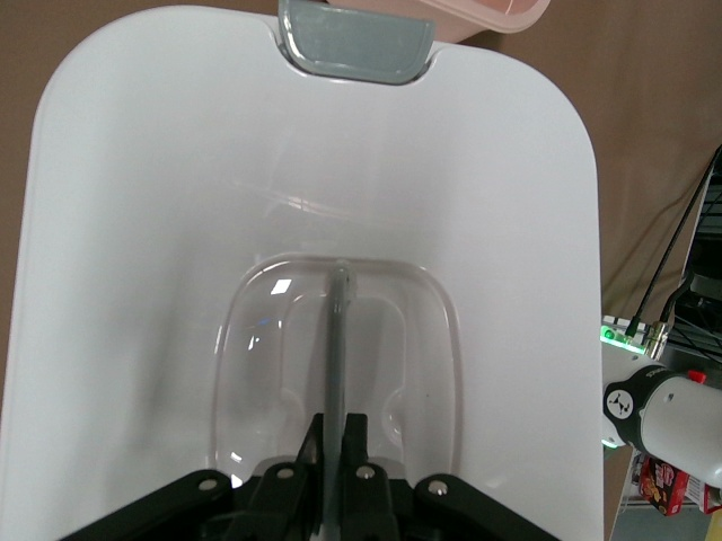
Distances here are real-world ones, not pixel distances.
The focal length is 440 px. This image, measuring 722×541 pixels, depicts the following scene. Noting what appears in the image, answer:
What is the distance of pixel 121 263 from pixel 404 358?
0.392 feet

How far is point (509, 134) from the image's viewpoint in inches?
7.52

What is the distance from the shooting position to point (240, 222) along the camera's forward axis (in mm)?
181

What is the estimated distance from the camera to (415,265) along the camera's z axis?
196 millimetres

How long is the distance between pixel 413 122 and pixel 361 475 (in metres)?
0.14

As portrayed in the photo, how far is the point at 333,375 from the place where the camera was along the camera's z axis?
153mm

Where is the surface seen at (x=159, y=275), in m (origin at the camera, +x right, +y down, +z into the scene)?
(-0.080, 0.000, 0.169)

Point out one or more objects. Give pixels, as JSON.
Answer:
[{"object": "clear handle", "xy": [336, 372]}]

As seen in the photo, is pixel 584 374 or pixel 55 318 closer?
pixel 55 318

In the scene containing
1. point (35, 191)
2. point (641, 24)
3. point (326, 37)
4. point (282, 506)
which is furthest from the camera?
point (641, 24)

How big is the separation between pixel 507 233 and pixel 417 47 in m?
0.09

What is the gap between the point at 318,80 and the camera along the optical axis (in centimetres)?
17.6

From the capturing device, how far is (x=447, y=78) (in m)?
0.18

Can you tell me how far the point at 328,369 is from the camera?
0.511 feet

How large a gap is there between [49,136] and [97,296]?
0.06 m

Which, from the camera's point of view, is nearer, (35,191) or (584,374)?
(35,191)

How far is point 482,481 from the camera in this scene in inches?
7.23

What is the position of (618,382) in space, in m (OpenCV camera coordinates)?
(0.348, 0.147, 0.594)
